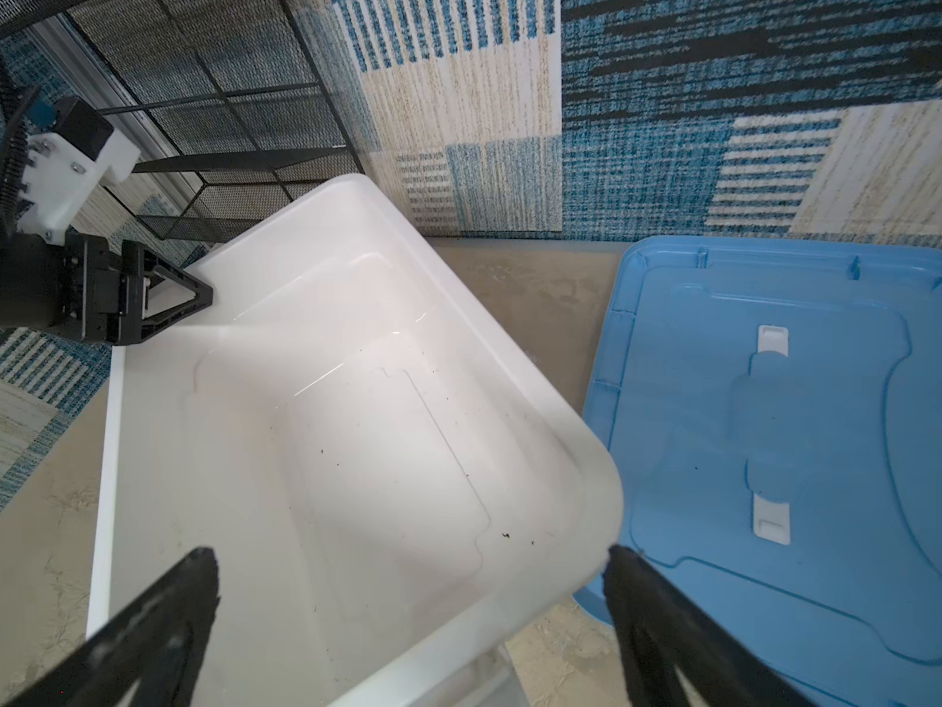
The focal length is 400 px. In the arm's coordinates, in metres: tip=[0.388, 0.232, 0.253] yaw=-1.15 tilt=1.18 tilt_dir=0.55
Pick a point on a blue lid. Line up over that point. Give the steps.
Blue lid: at (785, 406)
Where the gripper would land: (459, 615)
Error right in the picture ≈ 0.223 m
Error up in the picture ≈ 0.135 m
Picture right, in the arm's axes = (cos(yaw), sin(yaw)) = (cos(-1.15), sin(-1.15)) = (0.408, -0.913)
Picture up, in the arm's axes = (-sin(yaw), cos(yaw)) = (0.913, 0.408)
Move = error right × picture right + error up × picture up = 0.223 × (0.408, -0.913) + 0.135 × (0.913, 0.408) = (0.214, -0.149) m
Goal = tip + move = (0.388, 0.232) + (0.214, -0.149) = (0.602, 0.083) m
Length of the move = √(0.214² + (-0.149)²) = 0.261 m
Already lined up (within 0.02 m)? 0.261 ≥ 0.02, so no
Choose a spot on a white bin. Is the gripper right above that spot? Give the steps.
White bin: at (341, 433)
Where the gripper would land: (459, 615)
Error right in the picture ≈ -0.140 m
Error up in the picture ≈ 0.173 m
Picture right, in the arm's axes = (cos(yaw), sin(yaw)) = (cos(-1.15), sin(-1.15)) = (0.408, -0.913)
Picture up, in the arm's axes = (-sin(yaw), cos(yaw)) = (0.913, 0.408)
Move = error right × picture right + error up × picture up = -0.140 × (0.408, -0.913) + 0.173 × (0.913, 0.408) = (0.101, 0.198) m
Goal = tip + move = (0.388, 0.232) + (0.101, 0.198) = (0.489, 0.430) m
Length of the move = √(0.101² + 0.198²) = 0.222 m
Lined up (within 0.02 m)? 0.222 ≥ 0.02, so no
